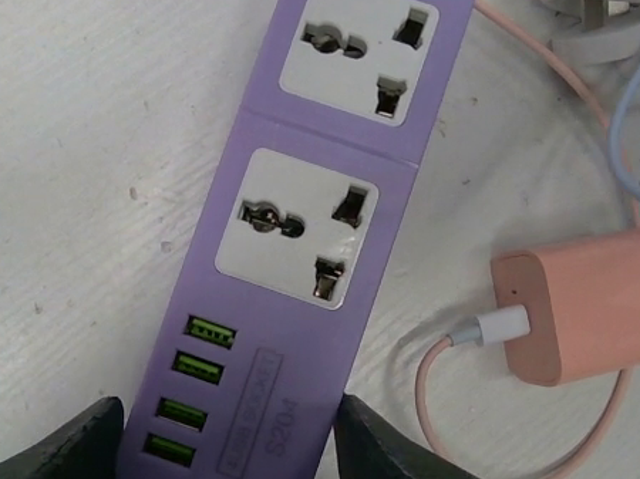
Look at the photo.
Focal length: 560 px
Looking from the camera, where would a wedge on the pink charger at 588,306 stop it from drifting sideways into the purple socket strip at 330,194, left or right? Left
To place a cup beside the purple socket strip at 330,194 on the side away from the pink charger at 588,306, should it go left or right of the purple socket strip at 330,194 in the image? Left
